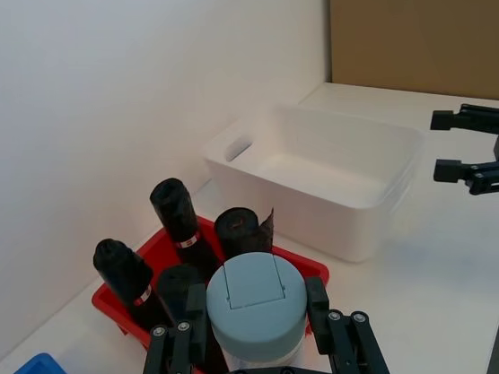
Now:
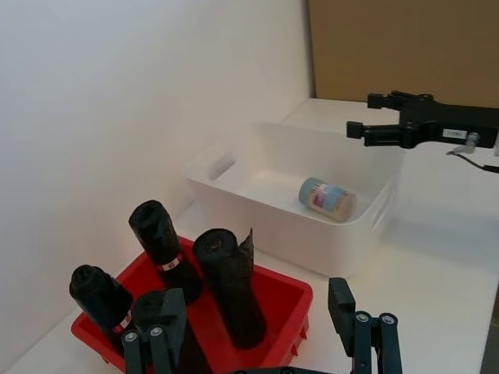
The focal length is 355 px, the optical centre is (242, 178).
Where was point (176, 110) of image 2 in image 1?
[195, 90]
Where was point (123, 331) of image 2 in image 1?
[143, 303]
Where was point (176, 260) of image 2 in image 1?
[194, 238]
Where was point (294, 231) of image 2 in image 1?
[311, 214]
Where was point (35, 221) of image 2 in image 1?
[57, 196]
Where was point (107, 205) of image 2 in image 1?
[126, 182]
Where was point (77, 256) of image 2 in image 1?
[97, 229]
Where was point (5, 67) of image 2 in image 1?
[31, 42]
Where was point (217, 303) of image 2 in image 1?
hidden
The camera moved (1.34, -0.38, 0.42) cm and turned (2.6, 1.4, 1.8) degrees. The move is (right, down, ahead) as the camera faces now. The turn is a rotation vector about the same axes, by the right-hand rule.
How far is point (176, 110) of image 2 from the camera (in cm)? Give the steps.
In image 1: (195, 90)
Lens distortion: small
With the camera's turn undone = (195, 90) rotated by (-2.6, -1.4, -1.8) degrees = (184, 108)
Parallax in x = 184 - 176 = 8 px, too small to triangulate
Depth by eye: about 61.5 cm
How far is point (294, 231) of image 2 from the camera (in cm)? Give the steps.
In image 1: (311, 214)
Lens distortion: small
With the camera's turn undone = (311, 214) rotated by (-2.6, -1.4, -1.8) degrees = (304, 228)
Parallax in x = 304 - 294 = 10 px
Pixels from centre = 304 - 242 = 62 px
Depth = (focal length * move right - pixels from centre * move ahead) / parallax = (355 * 1.34 - 62 * 0.42) / 10 = (475.7 - 26.04) / 10 = 449.66 / 10 = 45.0 cm
